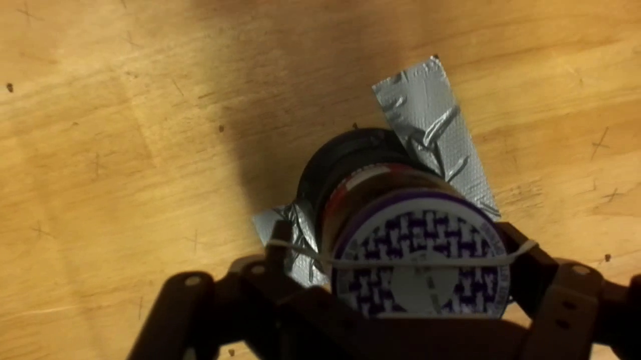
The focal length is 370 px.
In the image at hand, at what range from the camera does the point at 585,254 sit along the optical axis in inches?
10.48

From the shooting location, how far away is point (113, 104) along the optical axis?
24.8 cm

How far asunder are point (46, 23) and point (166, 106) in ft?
0.291

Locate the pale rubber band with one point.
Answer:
(421, 262)

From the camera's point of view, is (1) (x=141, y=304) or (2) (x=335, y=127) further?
(1) (x=141, y=304)

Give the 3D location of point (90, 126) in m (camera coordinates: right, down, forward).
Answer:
(-0.157, -0.038, 0.251)

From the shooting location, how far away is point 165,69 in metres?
0.244

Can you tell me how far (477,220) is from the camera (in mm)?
134

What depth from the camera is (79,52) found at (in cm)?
24.1

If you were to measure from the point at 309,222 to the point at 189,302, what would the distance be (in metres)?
0.166

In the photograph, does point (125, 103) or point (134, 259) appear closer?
point (125, 103)

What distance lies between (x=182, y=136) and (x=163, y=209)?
0.180 feet

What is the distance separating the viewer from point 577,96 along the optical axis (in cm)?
24.8

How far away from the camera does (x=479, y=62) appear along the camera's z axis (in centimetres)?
24.3

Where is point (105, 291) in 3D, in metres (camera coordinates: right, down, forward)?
(-0.161, 0.082, 0.275)

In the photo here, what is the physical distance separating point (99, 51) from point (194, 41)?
63 millimetres

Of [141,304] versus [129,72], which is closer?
[129,72]

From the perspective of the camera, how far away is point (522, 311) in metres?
0.273
